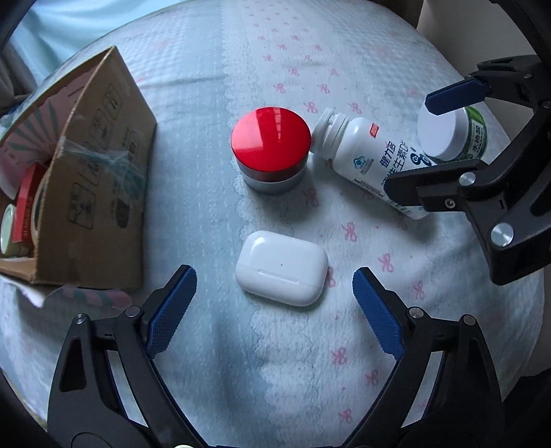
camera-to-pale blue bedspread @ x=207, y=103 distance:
0.182 meters
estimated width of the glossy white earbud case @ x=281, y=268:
0.056 meters
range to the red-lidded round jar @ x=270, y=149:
0.125 meters
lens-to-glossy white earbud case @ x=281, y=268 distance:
0.125 meters
